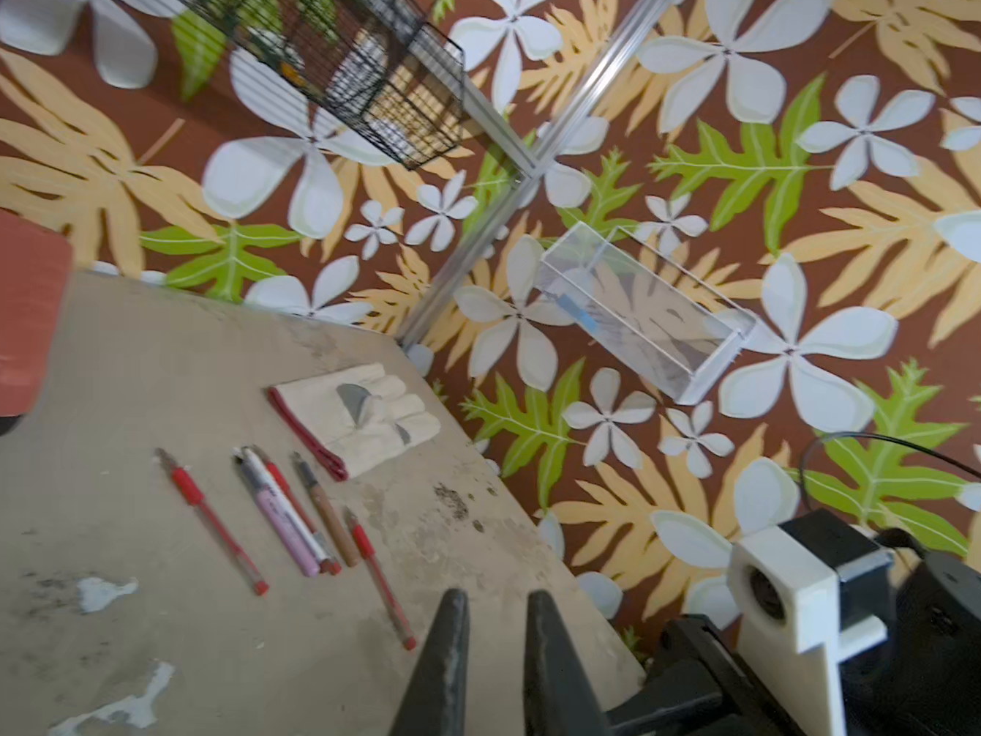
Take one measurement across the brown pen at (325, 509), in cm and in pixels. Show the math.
Real span: about 12.5 cm
Opposite edges: (293, 452), (356, 564)
Span in the image = sqrt((356 - 293)^2 + (564 - 452)^2) = 129 px
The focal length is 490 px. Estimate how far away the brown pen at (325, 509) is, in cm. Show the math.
Distance = focal length * real span / span in the image = 490 * 12.5 / 129 = 47.5 cm
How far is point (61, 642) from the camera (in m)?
0.265
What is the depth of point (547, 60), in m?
0.764
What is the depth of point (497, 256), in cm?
91.9
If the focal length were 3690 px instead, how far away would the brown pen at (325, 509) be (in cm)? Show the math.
Distance = focal length * real span / span in the image = 3690 * 12.5 / 129 = 357.6 cm
